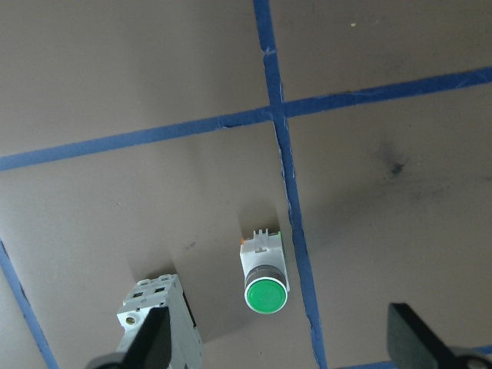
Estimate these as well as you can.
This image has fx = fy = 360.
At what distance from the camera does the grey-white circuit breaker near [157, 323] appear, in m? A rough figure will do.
About 0.13 metres.
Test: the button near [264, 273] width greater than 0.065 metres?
No
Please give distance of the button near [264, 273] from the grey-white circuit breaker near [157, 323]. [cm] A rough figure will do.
It comes to 11 centimetres.
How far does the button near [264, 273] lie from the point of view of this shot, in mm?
225 millimetres or so.
